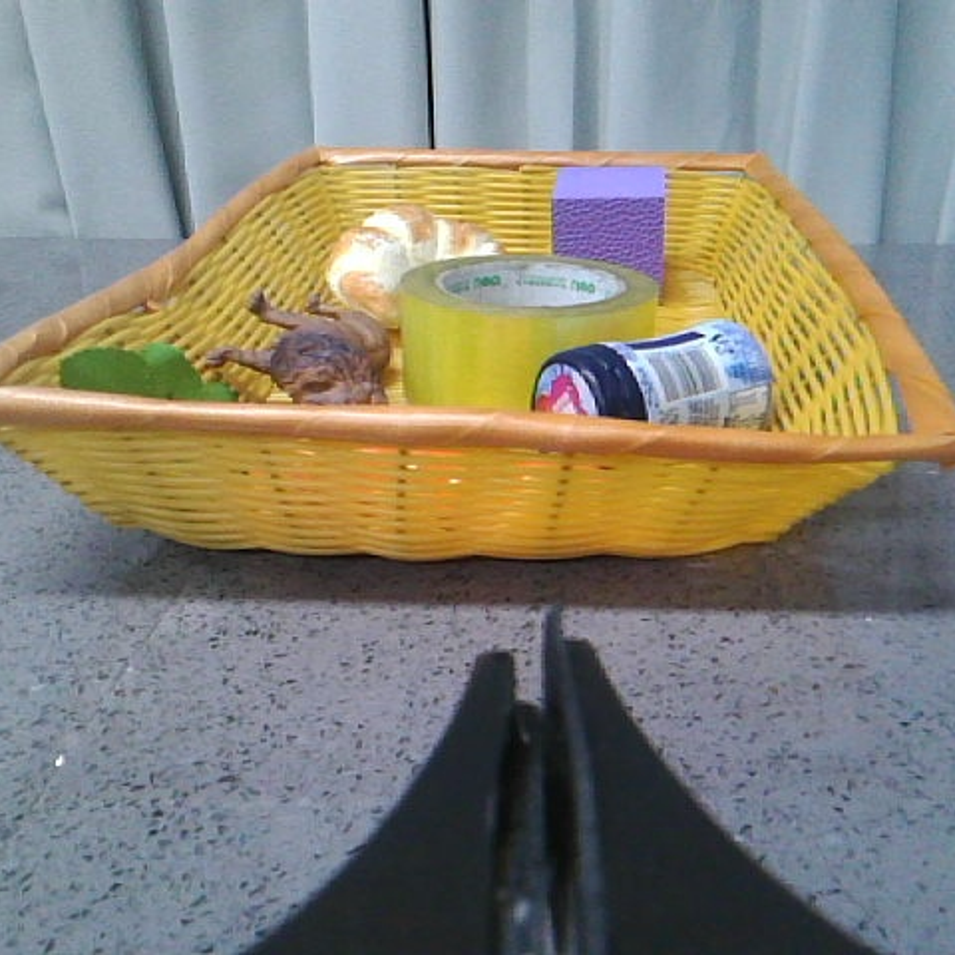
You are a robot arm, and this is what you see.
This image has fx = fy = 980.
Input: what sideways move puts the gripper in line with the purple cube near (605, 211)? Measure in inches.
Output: right 1.5 in
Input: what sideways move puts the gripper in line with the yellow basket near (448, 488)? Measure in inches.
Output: left 1.0 in
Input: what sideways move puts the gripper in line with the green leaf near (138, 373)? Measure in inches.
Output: left 4.7 in
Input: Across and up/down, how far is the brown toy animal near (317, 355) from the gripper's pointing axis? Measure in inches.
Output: left 3.4 in; down 1.2 in
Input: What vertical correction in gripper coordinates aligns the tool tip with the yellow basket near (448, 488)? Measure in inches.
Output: down 1.4 in
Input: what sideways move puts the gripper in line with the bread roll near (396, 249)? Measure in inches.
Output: left 2.7 in
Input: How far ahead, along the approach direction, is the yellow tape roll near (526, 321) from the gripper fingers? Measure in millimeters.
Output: approx. 267 mm
